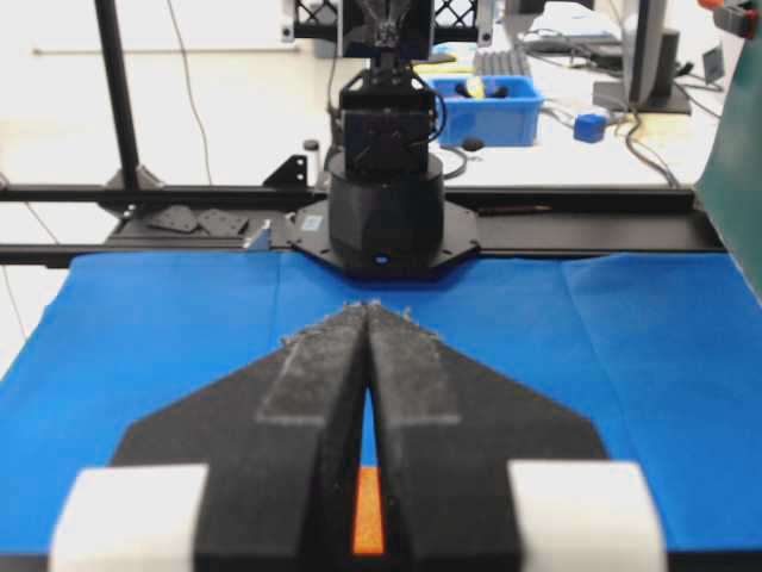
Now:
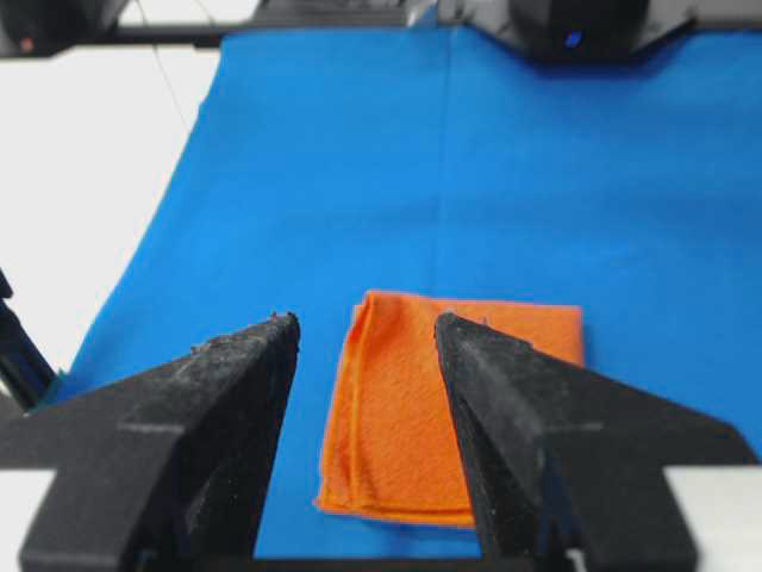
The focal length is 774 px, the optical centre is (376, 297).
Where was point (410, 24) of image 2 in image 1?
[245, 247]
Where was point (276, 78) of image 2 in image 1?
[121, 288]
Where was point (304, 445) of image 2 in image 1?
out of view
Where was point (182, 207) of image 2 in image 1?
[17, 393]
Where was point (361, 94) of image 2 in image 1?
[198, 301]
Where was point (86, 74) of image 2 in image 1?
out of view
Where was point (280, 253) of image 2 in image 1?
[111, 429]
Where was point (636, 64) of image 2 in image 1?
[435, 280]
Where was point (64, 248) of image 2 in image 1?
out of view
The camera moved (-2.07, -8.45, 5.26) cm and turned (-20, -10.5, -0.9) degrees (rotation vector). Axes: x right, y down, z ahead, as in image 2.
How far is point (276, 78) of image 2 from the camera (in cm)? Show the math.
Match in image 1: (121, 288)
Lens distortion: small
Without the rotation = (121, 288) rotated by (20, 10.5, 0.9) degrees = (263, 8)
Parallax in y = 8 - 78 = -70 px
Pixels from centre = 8 - 297 = -289 px
Depth = (focal length * move down - pixels from centre * move ahead) / parallax = (774 * (-8.45) - (-289) * 5.26) / (-70) = (-6540.3 - (-1520.14)) / (-70) = -5020.16 / (-70) = 71.7 cm
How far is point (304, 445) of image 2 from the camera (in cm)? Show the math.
Match in image 1: out of view, so can't triangulate
Depth by eye ≈ 46.8 cm
